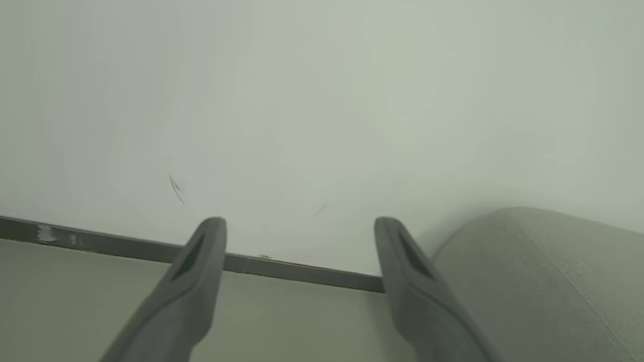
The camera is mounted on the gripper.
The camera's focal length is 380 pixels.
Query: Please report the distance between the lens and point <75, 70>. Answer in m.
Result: 0.491
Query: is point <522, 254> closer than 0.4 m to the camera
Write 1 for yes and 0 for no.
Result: 0
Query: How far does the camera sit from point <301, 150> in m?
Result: 0.623
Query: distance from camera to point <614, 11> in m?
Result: 0.556
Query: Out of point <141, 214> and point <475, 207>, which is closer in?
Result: point <141, 214>
